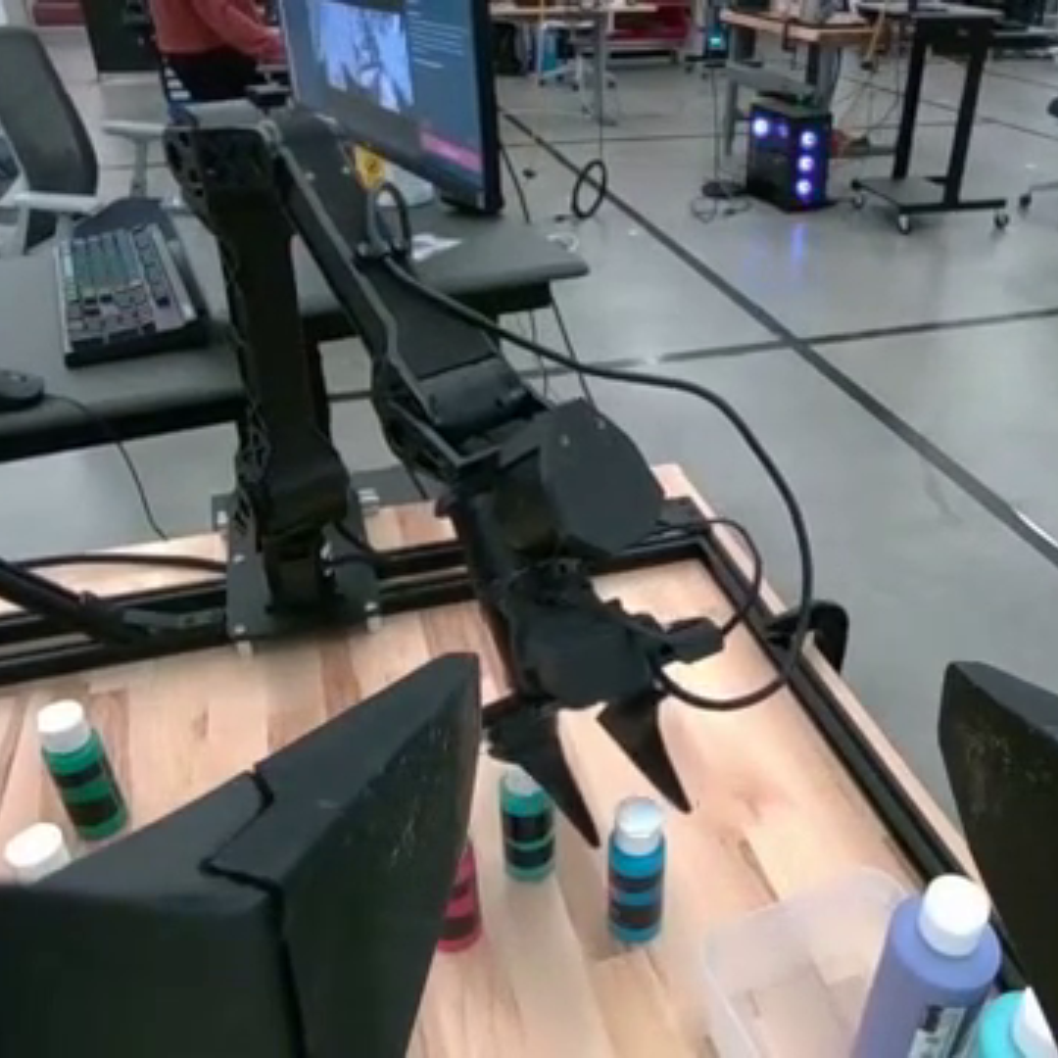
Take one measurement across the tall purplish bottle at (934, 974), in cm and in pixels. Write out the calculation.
True size ≈ 4.7 cm
Edge pixels: (882, 958), (988, 992)
Size in pixels = sqrt((988 - 882)^2 + (992 - 958)^2) = 111 px
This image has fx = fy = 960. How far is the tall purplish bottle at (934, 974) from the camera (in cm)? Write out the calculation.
Distance from the camera = focal length * true size / size in pixels = 960 * 4.7 / 111 = 40.6 cm
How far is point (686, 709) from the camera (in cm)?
75.3
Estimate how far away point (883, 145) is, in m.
5.537
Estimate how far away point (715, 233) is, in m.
4.746
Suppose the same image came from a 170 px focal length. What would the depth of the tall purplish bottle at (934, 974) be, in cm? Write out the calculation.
Distance from the camera = focal length * true size / size in pixels = 170 * 4.7 / 111 = 7.2 cm
